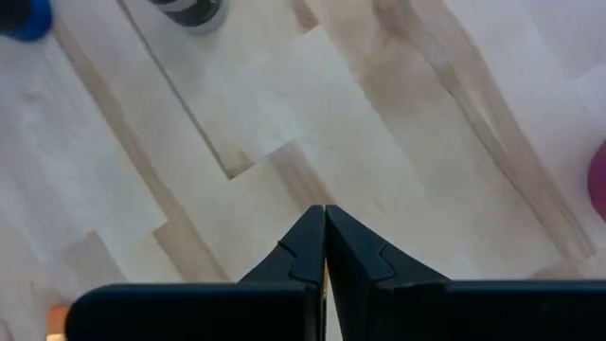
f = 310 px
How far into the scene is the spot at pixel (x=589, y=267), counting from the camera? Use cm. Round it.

About 15 centimeters

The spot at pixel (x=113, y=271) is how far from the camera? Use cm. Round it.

About 18 centimeters

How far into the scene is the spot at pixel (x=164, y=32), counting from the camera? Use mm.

About 170 millimeters

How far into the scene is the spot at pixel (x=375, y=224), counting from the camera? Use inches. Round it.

About 7 inches

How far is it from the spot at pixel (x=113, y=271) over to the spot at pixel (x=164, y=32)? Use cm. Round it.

About 14 centimeters

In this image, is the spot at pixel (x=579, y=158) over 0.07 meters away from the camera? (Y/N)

Y

